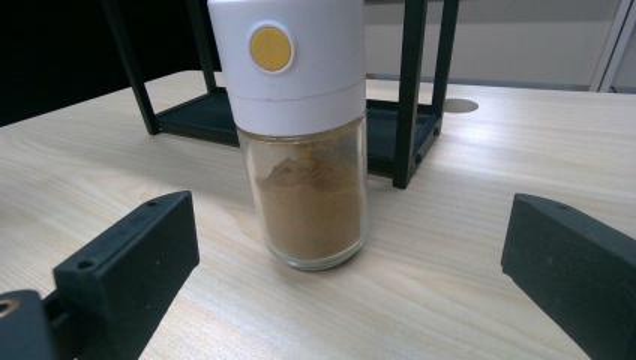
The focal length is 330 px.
Input: Looking at this photo, what's the depth of the spice jar at pixel (308, 150)? Report lengths in centimetres.
Output: Close to 11.0cm.
Input: Looking at this photo, what's the depth of the surface at (47, 137)? Report lengths in centimetres.
Output: Close to 31.1cm.
Input: Looking at this photo, what's the depth of the surface at (510, 156)? Report lengths in centimetres.
Output: Close to 21.7cm.
Input: Looking at this photo, what's the depth of the surface at (32, 209)? Report lengths in centimetres.
Output: Close to 20.4cm.
Input: Looking at this photo, what's the depth of the surface at (278, 330)? Report lengths in centimetres.
Output: Close to 11.9cm.
